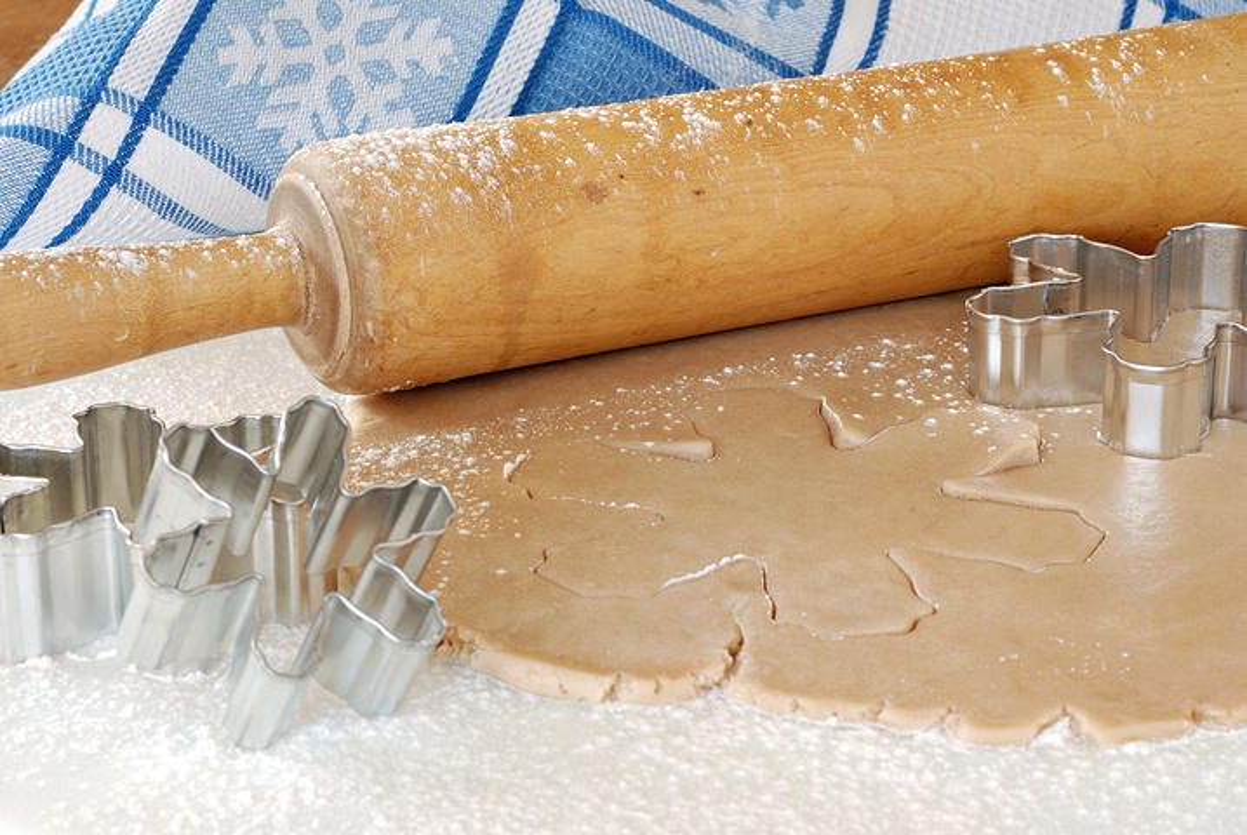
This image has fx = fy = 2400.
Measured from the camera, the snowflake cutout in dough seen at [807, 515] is 17.6 inches away.
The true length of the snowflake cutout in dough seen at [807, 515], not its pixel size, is 4.3 inches.
